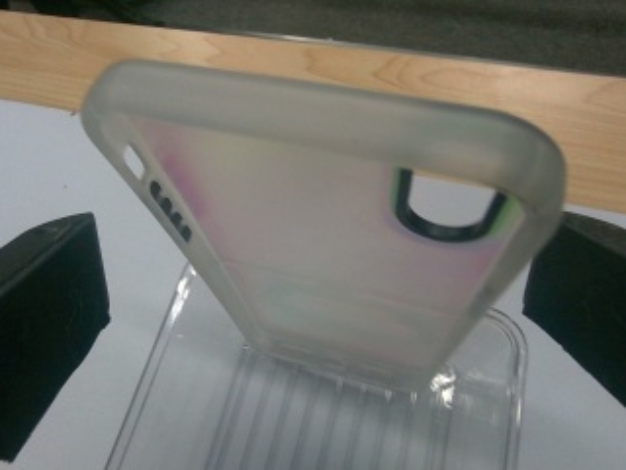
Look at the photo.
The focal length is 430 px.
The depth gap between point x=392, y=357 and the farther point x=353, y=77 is 12.5 centimetres.
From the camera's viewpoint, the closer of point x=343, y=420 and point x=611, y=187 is point x=343, y=420.
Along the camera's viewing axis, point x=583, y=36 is 110.0 centimetres out.
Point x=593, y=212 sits 21.0 centimetres from the camera.
